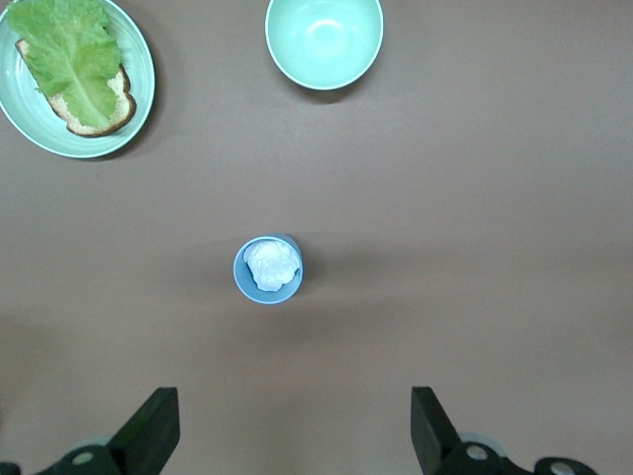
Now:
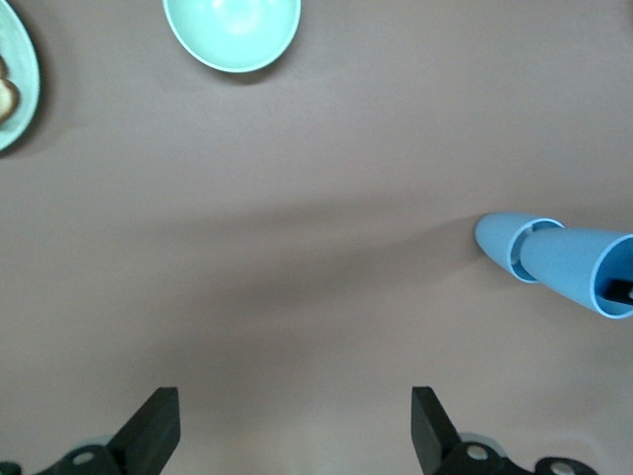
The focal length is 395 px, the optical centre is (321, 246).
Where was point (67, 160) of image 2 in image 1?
[165, 162]
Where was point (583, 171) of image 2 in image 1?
out of view
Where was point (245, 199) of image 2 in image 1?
[316, 207]
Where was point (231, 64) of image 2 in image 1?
[315, 83]
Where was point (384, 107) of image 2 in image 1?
[453, 128]
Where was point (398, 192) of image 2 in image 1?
[463, 209]
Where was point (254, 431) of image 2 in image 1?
[304, 437]
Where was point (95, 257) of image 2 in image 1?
[177, 251]
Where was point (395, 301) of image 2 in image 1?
[454, 318]
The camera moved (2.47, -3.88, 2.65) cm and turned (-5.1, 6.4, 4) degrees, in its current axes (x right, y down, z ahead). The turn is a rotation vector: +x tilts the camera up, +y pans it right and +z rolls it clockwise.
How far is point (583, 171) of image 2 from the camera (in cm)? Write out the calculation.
Match in image 1: out of view, so can't triangulate
Estimated depth ≈ 54.9 cm
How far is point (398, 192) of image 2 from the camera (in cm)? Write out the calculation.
Match in image 1: (463, 209)
Lens distortion: small
With the camera's turn undone = (463, 209) rotated by (5.1, -6.4, -4) degrees = (412, 167)
Disparity in y = 167 - 192 = -25 px
Pixels from centre = 167 - 246 = -79 px
Depth = (focal length · move down - pixels from centre · move ahead) / disparity = (395 · (-3.88) - (-79) · 2.65) / (-25) = (-1532.6 - (-209.35)) / (-25) = -1323.25 / (-25) = 52.9 cm
